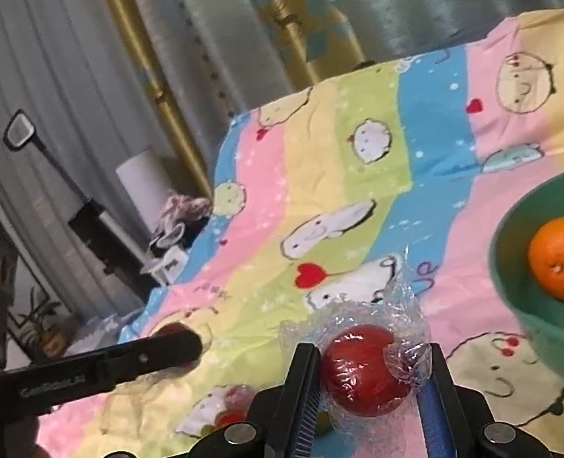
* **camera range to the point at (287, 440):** 7.7 centimeters.
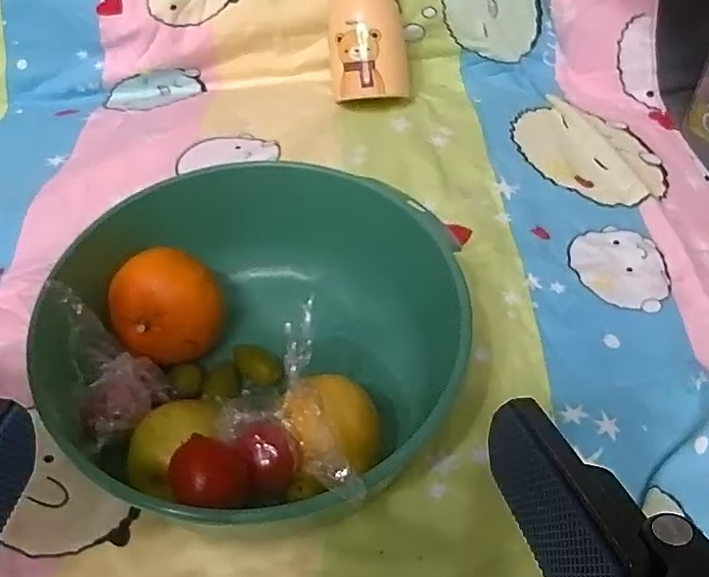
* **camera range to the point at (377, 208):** 32.7 centimeters.
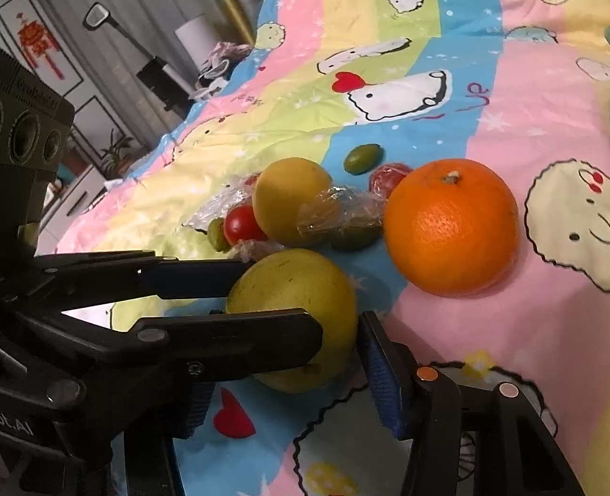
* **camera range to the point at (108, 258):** 11.8 centimeters.
